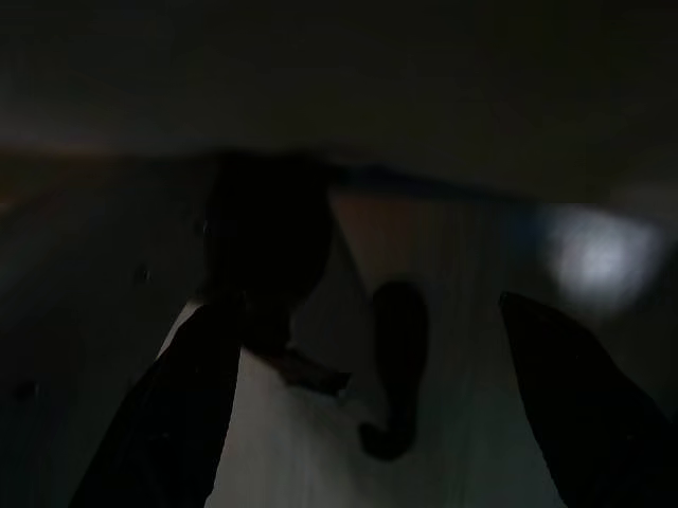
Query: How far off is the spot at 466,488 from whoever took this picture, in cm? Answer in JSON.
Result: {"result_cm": 51.4}
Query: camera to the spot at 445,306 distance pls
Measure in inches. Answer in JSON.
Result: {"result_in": 18.5}
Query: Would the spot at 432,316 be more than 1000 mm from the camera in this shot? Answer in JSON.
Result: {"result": false}
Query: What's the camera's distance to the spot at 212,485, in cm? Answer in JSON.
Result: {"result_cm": 8.8}
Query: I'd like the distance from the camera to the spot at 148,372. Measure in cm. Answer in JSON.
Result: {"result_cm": 8.1}
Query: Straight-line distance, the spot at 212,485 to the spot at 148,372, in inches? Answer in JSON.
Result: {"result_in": 1.1}
